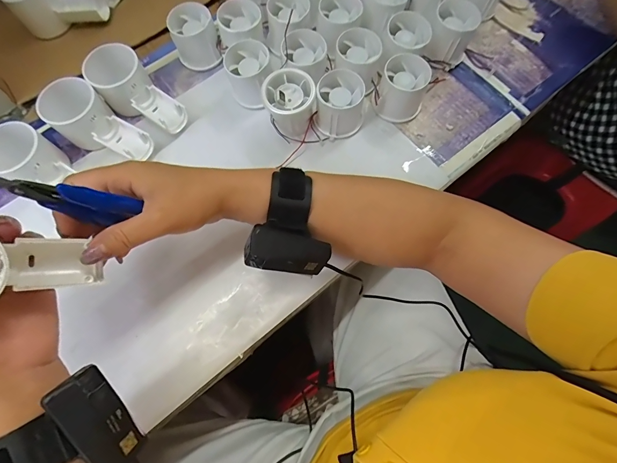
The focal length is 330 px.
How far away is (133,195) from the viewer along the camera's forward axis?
0.249 m

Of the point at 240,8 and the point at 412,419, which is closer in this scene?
the point at 412,419

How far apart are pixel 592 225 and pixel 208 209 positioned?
2.936ft

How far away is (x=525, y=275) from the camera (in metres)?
0.256

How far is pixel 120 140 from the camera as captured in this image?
0.383 metres

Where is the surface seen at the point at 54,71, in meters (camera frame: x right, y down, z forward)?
(-0.326, -0.205, 0.425)

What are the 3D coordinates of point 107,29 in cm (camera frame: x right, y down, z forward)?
(-27.0, -27.0, 44.4)

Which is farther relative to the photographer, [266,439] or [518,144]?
[518,144]

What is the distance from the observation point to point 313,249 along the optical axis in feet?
0.928

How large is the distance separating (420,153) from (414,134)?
28mm

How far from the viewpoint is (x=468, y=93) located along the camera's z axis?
0.404m

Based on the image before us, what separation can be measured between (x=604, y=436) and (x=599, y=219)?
0.768 metres

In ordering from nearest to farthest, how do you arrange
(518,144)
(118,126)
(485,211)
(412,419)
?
(412,419), (485,211), (118,126), (518,144)

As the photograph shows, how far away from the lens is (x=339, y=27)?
0.380 metres

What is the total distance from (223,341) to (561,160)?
77.2 centimetres

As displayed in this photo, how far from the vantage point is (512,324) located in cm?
26.9

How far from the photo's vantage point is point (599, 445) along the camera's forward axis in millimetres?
171

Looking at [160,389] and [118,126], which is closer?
[160,389]

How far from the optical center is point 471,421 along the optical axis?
0.217m

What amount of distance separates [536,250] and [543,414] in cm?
12.2

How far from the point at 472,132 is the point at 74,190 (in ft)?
1.317

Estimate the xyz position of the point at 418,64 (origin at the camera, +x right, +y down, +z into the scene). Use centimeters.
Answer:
(12.0, -18.2, 36.1)

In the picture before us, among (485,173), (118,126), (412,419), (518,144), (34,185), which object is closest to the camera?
(34,185)
